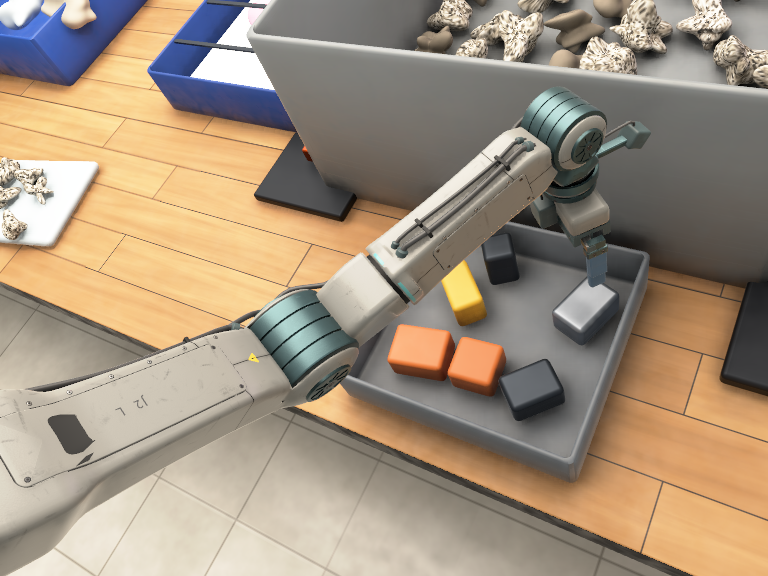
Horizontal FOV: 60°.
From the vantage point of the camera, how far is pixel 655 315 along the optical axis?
3.327ft

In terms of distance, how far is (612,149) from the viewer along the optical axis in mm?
754

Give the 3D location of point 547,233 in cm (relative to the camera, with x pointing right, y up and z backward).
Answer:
(25.5, 8.5, -103.9)

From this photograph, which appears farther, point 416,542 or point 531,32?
point 416,542

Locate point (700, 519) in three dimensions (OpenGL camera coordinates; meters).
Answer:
(0.405, -0.296, -0.853)

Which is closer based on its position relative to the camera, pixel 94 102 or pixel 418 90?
pixel 418 90

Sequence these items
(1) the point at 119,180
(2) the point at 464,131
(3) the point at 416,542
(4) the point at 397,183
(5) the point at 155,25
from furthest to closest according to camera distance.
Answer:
(5) the point at 155,25 → (3) the point at 416,542 → (1) the point at 119,180 → (4) the point at 397,183 → (2) the point at 464,131

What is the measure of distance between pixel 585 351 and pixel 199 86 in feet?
3.332

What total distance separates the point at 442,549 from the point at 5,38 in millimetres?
1726

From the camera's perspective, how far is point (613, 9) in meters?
1.318

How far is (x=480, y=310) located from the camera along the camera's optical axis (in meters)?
1.055

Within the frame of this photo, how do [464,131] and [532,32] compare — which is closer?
[464,131]

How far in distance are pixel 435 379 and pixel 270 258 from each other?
440mm

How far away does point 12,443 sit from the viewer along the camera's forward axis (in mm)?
458

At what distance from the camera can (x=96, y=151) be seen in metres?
1.635

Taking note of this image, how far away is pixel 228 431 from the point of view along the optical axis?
0.618 meters

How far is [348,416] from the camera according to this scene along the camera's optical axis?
106.8 centimetres

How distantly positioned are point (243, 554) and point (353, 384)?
3.279ft

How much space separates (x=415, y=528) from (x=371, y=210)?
858mm

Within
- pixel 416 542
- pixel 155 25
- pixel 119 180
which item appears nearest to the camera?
pixel 119 180

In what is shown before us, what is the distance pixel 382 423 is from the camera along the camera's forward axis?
41.14 inches

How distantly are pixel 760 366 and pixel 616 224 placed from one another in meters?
0.276

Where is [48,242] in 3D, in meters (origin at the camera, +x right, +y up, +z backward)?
(-0.741, 0.100, -1.474)
